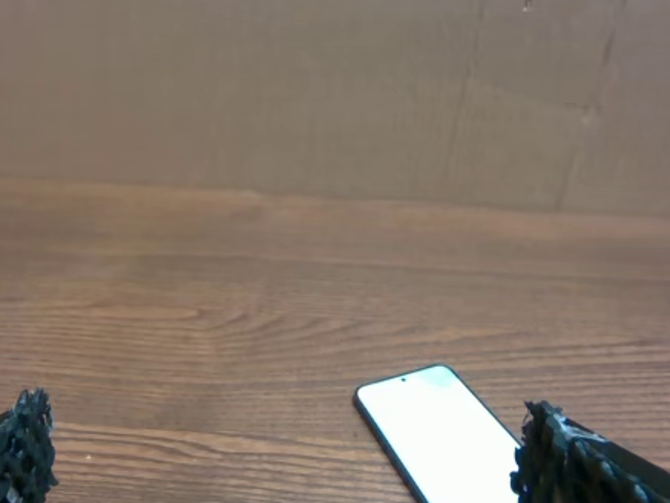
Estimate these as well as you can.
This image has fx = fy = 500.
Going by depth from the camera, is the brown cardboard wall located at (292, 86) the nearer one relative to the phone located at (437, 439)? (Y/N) N
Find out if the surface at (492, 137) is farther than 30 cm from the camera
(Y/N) Y
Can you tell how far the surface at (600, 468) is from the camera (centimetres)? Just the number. 7.6
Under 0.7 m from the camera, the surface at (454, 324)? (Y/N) Y
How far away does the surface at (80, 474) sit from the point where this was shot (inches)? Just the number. 10.2
